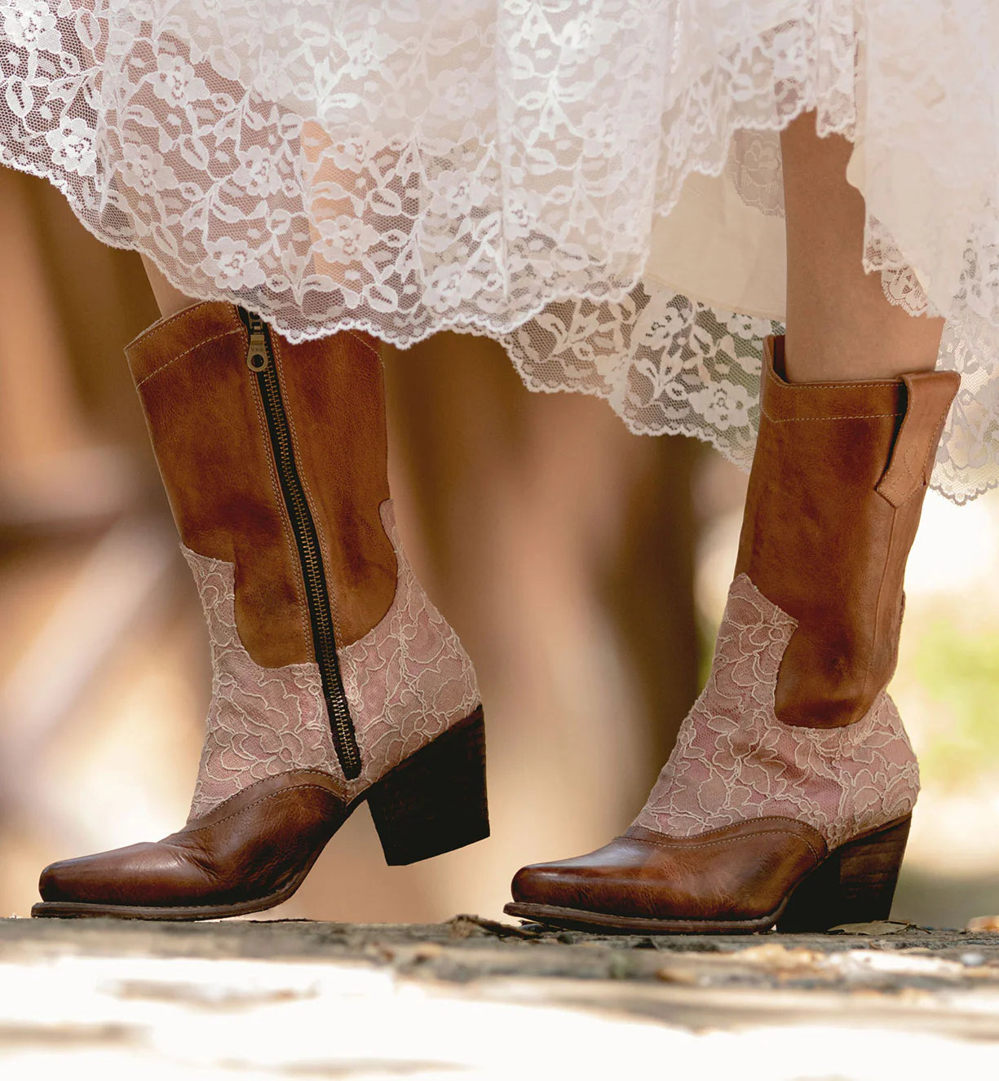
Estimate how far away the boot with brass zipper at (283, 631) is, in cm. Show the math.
Opposite edges: (221, 301), (221, 918)
Real span ≈ 35.6 cm
Apparent span = 918 − 301 = 617 px
Focal length ≈ 5540 px
Distance = focal length × real span / apparent span = 5540 × 35.6 / 617 = 319.6 cm
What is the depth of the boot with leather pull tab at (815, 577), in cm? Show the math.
Opposite edges: (782, 337), (643, 931)
Real span ≈ 35.0 cm
Apparent span = √((782 − 643)² + (931 − 337)²) = 610 px
Distance = focal length × real span / apparent span = 5540 × 35.0 / 610 = 317.9 cm
